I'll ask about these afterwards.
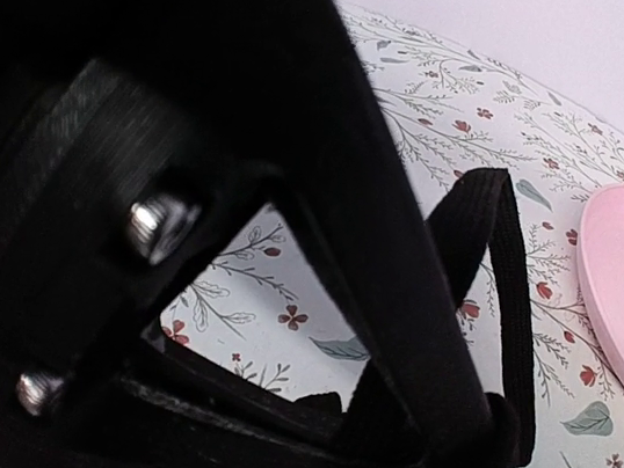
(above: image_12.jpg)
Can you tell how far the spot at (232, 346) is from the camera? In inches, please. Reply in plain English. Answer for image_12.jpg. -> The depth is 6.5 in.
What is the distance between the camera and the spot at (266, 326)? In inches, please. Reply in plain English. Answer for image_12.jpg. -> That's 6.8 in.
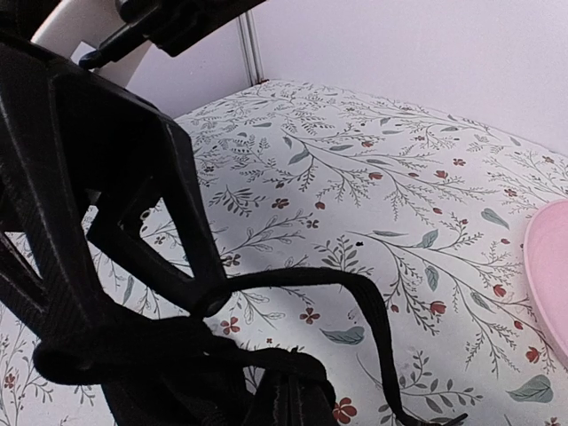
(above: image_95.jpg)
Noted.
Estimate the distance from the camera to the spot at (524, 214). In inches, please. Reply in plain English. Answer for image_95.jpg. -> About 9.0 in from the camera.
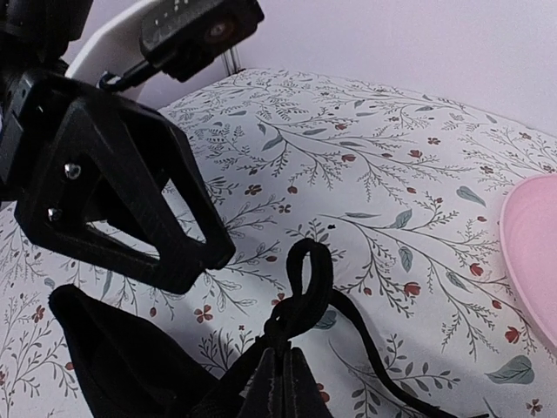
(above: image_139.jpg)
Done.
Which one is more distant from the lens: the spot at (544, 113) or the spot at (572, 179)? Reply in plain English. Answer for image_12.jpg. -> I think the spot at (544, 113).
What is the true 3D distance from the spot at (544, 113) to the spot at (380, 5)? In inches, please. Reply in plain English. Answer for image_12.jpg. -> I'd say 10.1 in.
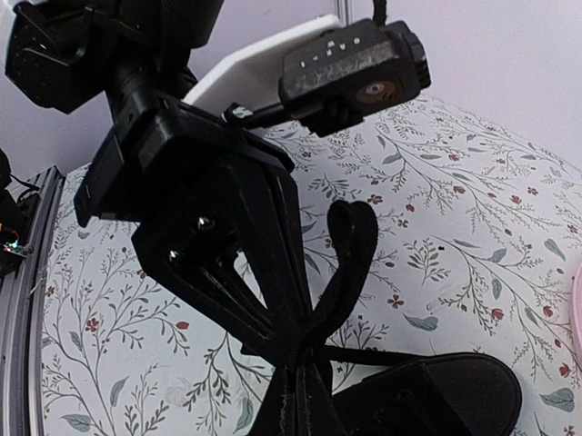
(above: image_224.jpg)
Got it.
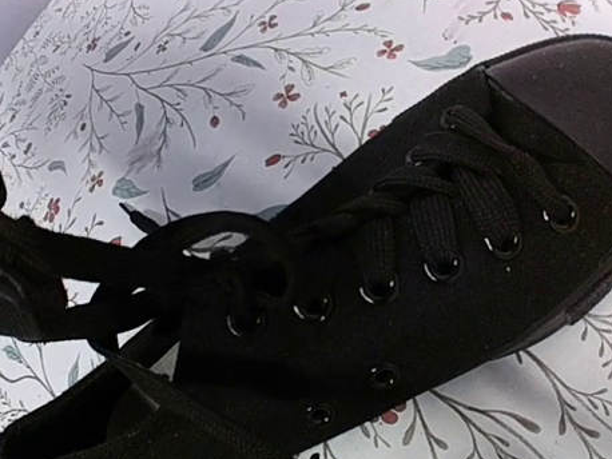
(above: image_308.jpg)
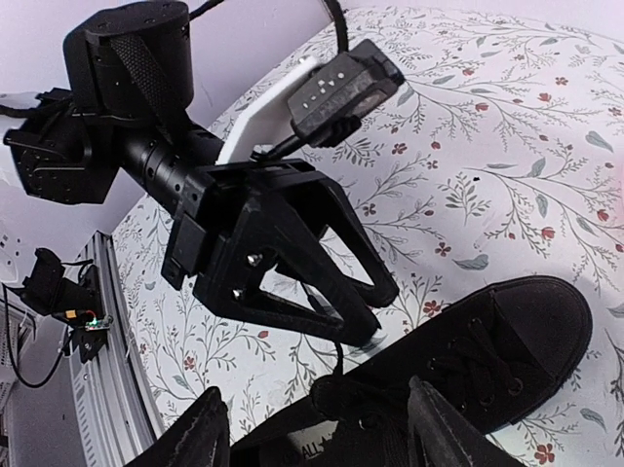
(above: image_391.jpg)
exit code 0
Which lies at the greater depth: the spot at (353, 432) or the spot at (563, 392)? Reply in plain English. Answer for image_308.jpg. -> Looks like the spot at (353, 432).
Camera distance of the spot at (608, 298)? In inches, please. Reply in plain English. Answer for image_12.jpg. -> That's 7.4 in.
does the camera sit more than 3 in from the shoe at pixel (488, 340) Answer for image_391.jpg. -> yep
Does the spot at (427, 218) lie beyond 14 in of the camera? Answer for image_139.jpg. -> nope
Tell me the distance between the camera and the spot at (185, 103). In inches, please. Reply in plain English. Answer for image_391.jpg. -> Its depth is about 6.7 in.
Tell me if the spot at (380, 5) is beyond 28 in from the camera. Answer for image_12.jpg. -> nope
